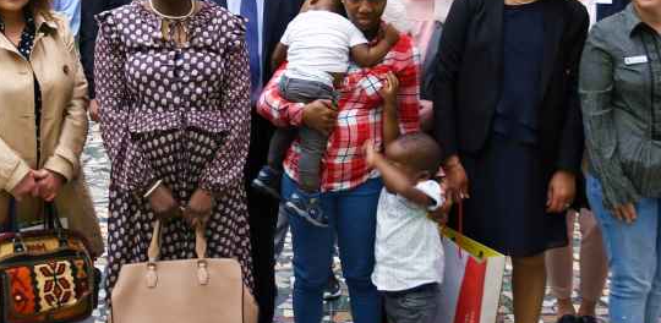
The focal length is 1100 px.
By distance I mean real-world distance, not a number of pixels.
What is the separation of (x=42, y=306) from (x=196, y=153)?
698 millimetres

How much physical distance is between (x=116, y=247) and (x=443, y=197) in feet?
3.82

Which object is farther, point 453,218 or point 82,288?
point 453,218

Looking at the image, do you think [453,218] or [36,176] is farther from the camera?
[453,218]

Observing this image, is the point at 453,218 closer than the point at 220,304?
No

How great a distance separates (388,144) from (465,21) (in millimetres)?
520

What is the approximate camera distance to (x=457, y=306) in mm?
3994

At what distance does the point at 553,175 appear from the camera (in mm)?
3988

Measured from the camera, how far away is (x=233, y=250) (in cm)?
365

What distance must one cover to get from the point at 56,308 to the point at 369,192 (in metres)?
1.18

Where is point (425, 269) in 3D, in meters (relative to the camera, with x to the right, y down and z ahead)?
(0.33, 0.38, 3.89)

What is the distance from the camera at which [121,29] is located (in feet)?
11.5

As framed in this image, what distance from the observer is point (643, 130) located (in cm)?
387

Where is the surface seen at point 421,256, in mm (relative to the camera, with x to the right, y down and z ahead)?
(317, 333, 3892)

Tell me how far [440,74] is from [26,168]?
4.91 ft

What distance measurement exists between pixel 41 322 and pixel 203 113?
85cm

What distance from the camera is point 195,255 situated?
3.68m

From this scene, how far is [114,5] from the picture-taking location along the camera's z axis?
4.74 m

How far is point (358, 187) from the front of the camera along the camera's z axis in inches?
155

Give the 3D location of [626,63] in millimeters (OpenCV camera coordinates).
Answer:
(998, -335, 3824)

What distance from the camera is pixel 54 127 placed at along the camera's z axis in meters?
3.62
